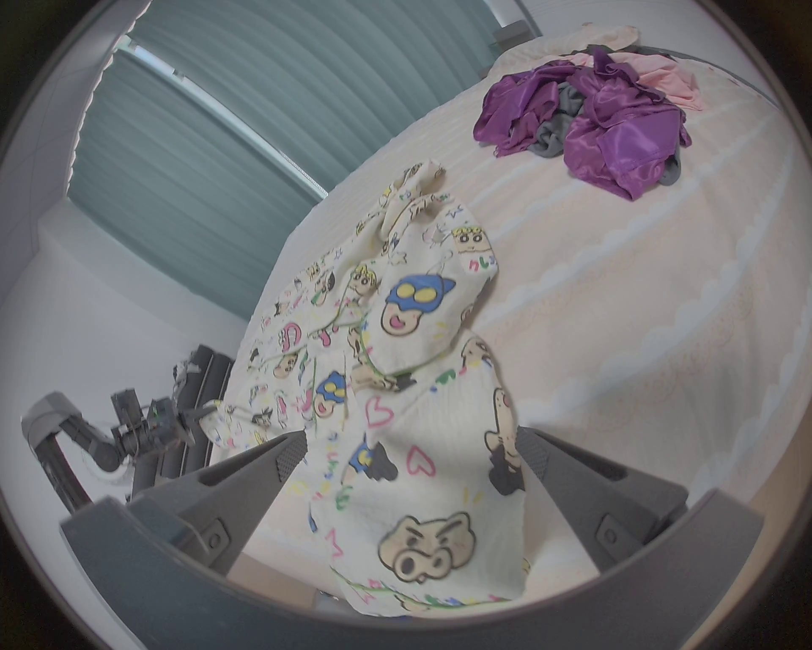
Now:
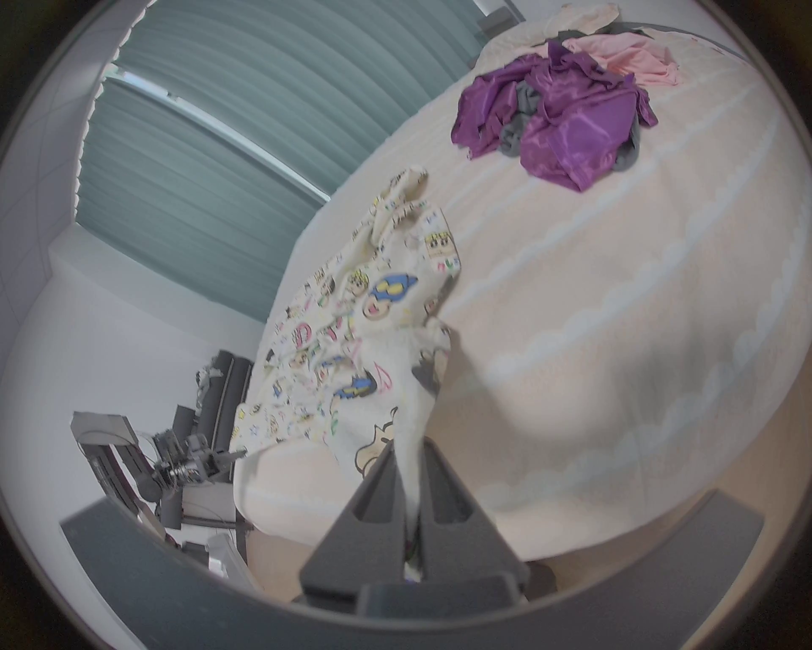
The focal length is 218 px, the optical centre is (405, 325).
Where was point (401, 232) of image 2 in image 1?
[418, 226]
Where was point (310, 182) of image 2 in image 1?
[307, 177]
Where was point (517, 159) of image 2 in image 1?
[556, 158]
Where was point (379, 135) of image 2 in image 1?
[382, 134]
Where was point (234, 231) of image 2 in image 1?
[224, 221]
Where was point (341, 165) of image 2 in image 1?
[340, 162]
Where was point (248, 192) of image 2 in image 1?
[241, 181]
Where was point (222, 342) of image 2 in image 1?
[202, 337]
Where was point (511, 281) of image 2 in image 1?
[570, 289]
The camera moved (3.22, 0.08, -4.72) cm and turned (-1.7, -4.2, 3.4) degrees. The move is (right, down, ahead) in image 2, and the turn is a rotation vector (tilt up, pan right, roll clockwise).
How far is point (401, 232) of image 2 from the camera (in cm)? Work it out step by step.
Match in image 1: (418, 226)
Lens distortion: small
Without the rotation = (418, 226) rotated by (1.7, 4.2, -3.4) degrees = (428, 216)
Parallax in x = 428 - 401 = 27 px
Pixels from centre = 428 - 405 = 23 px
Depth = (focal length * move right - pixels from centre * move ahead) / parallax = (218 * 3.22 - 23 * (-4.72)) / 27 = (701.96 - (-108.56)) / 27 = 810.52 / 27 = 30.0 cm
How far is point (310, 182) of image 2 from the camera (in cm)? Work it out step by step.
Match in image 1: (307, 177)
Lens distortion: too large to triangulate
Depth ≈ 131.1 cm
